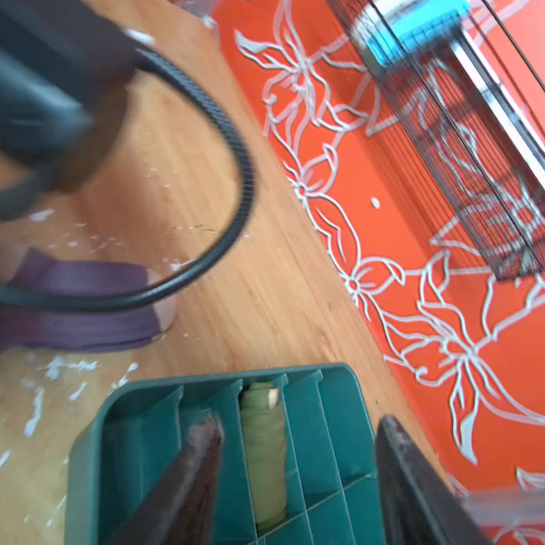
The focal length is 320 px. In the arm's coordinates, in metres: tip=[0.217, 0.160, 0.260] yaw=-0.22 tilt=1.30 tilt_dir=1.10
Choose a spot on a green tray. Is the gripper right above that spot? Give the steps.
Green tray: pixel (126, 446)
Spot straight below the gripper: (95, 497)
Offset right in the picture ~ 0.034 m
Offset up in the picture ~ 0.042 m
Picture right, in the arm's axes = (cos(yaw), sin(yaw)) = (cos(-0.22), sin(-0.22)) = (0.976, -0.218)
Picture up, in the arm's axes = (-sin(yaw), cos(yaw)) = (0.218, 0.976)
Move = offset right * picture right + offset up * picture up = 0.034 * (0.976, -0.218) + 0.042 * (0.218, 0.976) = (0.042, 0.034) m
Goal = tip + move = (0.217, 0.160) + (0.042, 0.034) = (0.259, 0.194) m
Distance to move = sqrt(0.042**2 + 0.034**2) = 0.054 m
Lined up (within 0.02 m)? 0.054 >= 0.02, so no
